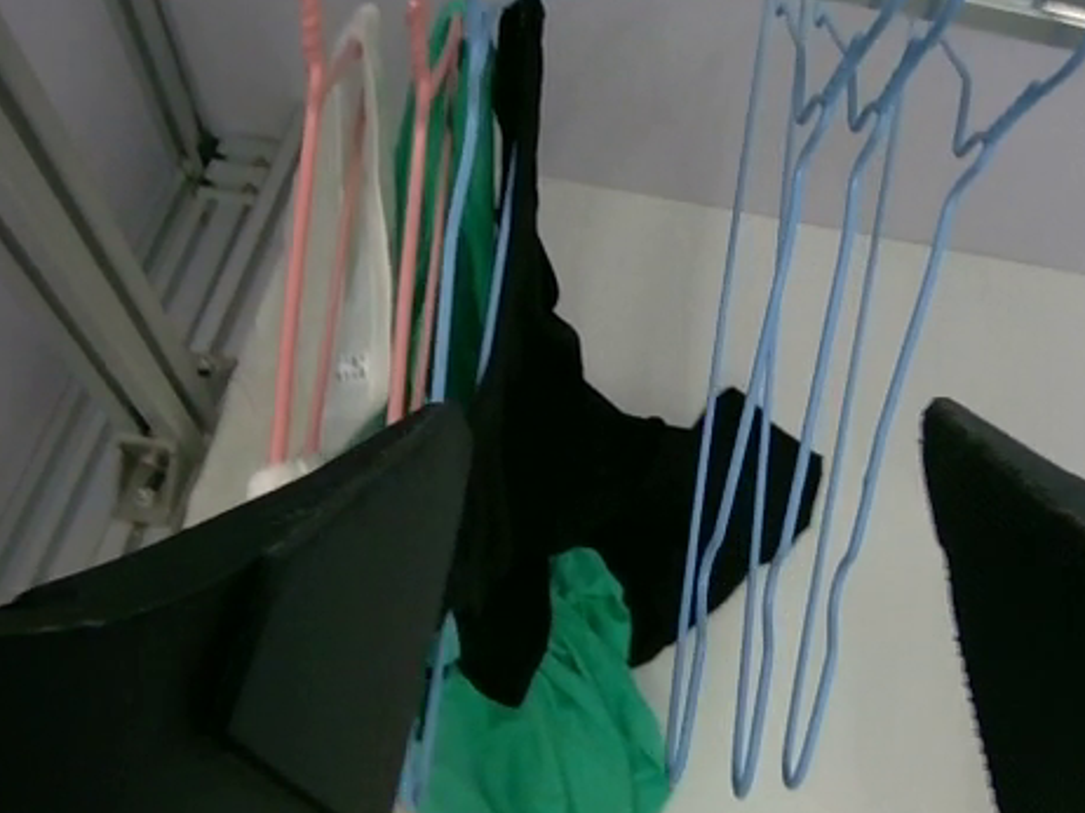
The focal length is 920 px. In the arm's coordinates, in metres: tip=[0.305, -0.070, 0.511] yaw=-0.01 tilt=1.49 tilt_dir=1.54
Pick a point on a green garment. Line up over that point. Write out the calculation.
Green garment: pixel (546, 783)
Going straight down, the gripper lands at: (532, 789)
Offset right in the image ≈ 0.008 m
Offset up in the image ≈ 0.003 m
Image right, in the arm's axes = (cos(yaw), sin(yaw)) = (cos(-0.01), sin(-0.01)) = (1.000, -0.010)
Image up, in the arm's axes = (-sin(yaw), cos(yaw)) = (0.010, 1.000)
Move = offset right × image right + offset up × image up = 0.008 × (1.000, -0.010) + 0.003 × (0.010, 1.000) = (0.008, 0.003) m
Target = tip + move = (0.305, -0.070) + (0.008, 0.003) = (0.313, -0.067) m
Distance to move = √(0.008² + 0.003²) = 0.009 m
Already lined up (within 0.02 m)? 0.009 < 0.02, so yes
